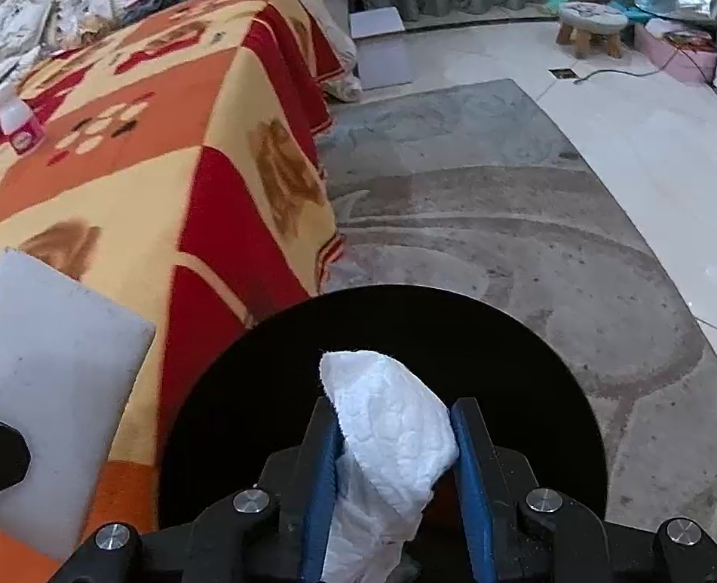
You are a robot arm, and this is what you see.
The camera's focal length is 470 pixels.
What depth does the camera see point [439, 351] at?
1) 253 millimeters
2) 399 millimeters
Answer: 1
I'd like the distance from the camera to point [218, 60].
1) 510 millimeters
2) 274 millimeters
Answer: 1
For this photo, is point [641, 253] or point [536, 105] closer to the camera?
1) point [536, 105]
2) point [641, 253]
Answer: 2
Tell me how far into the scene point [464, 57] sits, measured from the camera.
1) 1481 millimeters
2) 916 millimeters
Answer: 1
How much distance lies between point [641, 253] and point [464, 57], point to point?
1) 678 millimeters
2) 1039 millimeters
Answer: 2
